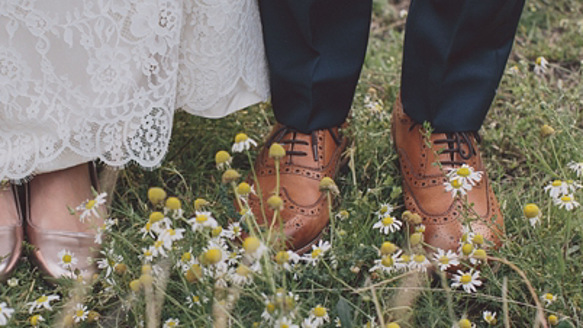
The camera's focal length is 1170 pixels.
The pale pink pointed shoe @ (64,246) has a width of 0.072 metres.
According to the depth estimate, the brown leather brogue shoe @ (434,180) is 1.210 metres from the camera.
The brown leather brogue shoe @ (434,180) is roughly 0.092 metres across.
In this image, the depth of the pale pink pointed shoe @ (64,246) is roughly 1.186 metres.
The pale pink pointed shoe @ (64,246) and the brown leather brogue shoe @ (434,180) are 0.386 metres apart.
